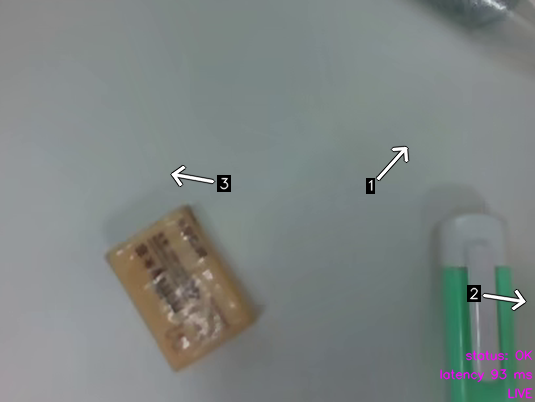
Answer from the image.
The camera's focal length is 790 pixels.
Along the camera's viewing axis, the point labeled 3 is 19.4 centimetres out.
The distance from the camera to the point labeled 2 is 18.9 centimetres.
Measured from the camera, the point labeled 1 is 19.3 centimetres away.
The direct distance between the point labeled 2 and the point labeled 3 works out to 8.9 centimetres.
